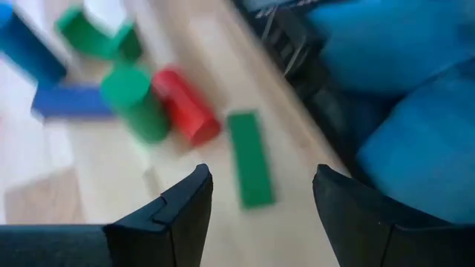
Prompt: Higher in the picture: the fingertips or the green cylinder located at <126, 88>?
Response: The green cylinder located at <126, 88>

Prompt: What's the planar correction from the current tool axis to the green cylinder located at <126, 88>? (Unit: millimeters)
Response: Left 77 mm; up 33 mm

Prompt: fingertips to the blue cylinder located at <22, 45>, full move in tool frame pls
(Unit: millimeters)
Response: Left 164 mm; up 58 mm; forward 83 mm

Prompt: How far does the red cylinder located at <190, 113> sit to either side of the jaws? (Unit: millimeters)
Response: Left 46 mm

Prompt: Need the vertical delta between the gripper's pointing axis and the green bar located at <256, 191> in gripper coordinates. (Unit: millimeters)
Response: Down 38 mm

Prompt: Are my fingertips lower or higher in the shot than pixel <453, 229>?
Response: Higher

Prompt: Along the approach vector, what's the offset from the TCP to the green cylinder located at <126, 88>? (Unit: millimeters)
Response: ~45 mm

